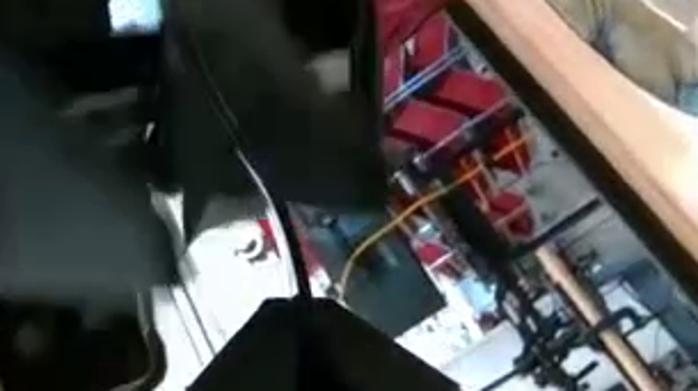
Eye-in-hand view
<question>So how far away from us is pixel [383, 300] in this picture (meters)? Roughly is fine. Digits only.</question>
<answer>3.0</answer>
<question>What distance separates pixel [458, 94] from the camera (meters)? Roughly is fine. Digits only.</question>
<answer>4.1</answer>
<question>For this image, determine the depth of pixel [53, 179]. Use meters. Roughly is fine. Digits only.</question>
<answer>0.1</answer>
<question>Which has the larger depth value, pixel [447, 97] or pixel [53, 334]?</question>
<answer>pixel [447, 97]</answer>
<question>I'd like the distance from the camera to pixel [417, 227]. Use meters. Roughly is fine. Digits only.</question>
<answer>3.1</answer>
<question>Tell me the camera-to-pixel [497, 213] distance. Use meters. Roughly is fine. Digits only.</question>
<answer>3.2</answer>
